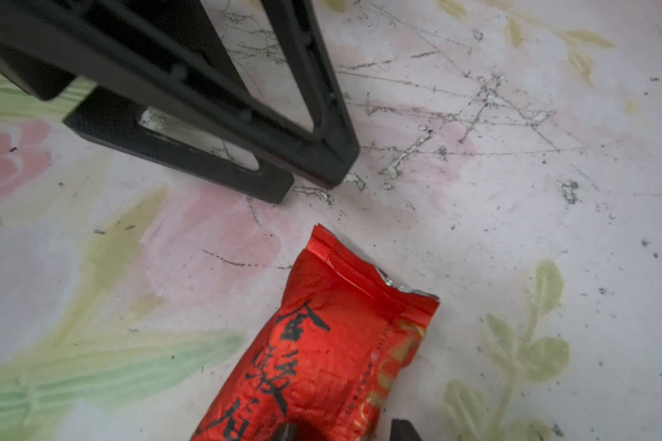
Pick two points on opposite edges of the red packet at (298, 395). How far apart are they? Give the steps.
True size ≈ 4.8 cm
Opposite edges: (239, 360), (372, 439)
Apparent size = √((372 - 239)² + (439 - 360)²) = 155 px
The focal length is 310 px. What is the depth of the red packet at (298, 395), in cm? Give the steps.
Depth = focal length × true size / apparent size = 310 × 4.8 / 155 = 9.6 cm
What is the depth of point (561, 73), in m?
0.181
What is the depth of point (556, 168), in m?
0.159
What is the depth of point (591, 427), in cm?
11.8
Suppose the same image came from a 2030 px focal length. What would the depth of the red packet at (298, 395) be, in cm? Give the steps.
Depth = focal length × true size / apparent size = 2030 × 4.8 / 155 = 62.9 cm
